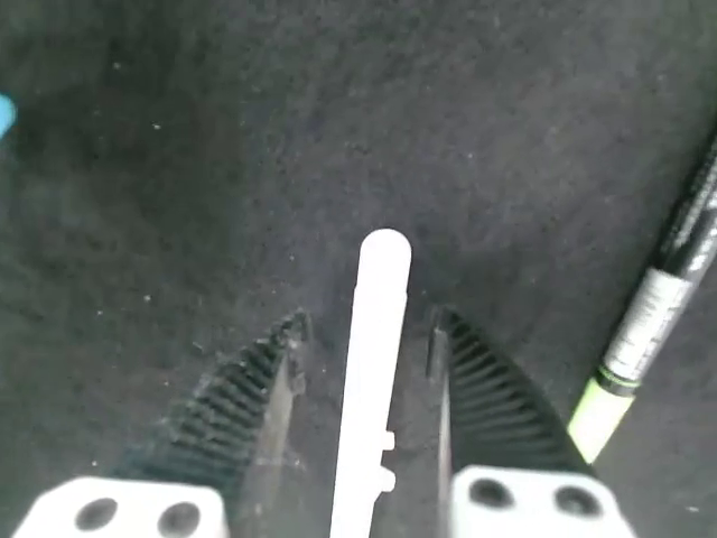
Query: distance the white stick at (376, 336) and point (64, 254)
Report lengths in millimetres. Leave out the unit.
Result: 87
Query: camera to point (428, 314) distance pls
Report lengths in millimetres. Leave out the unit.
Result: 140
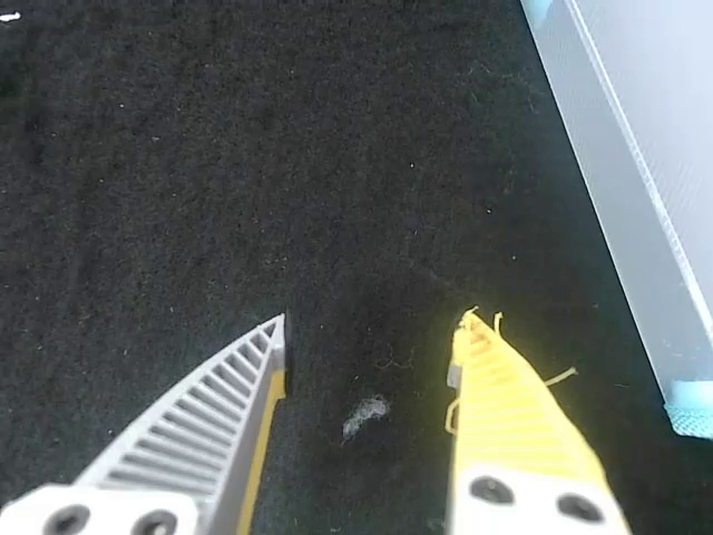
Query: distance point (370, 383) and point (431, 407)
Report lengths in millimetres. Leave out the unit.
Result: 25
Query: camera to point (563, 455) distance pls
Report lengths in millimetres. Leave out the unit.
Result: 88
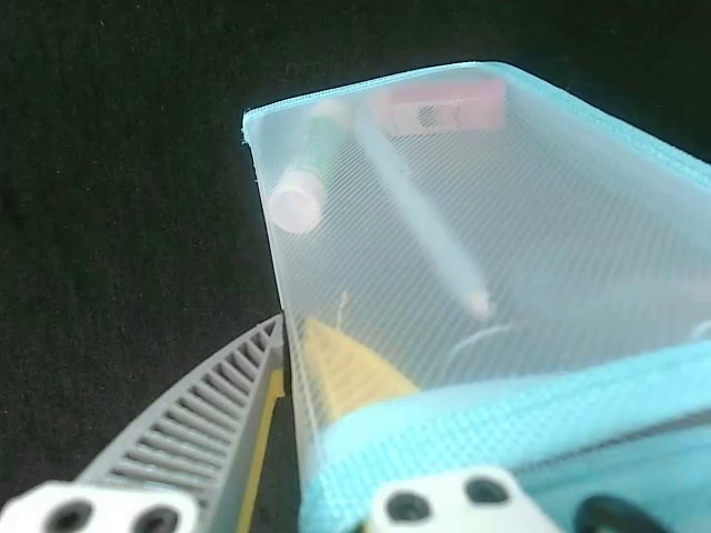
Query: distance point (87, 88) and point (157, 119)
Report lengths in millimetres. Leave out the unit.
Result: 51
Query: camera to point (87, 88) distance pls
Report lengths in millimetres. Leave out the unit.
Result: 309
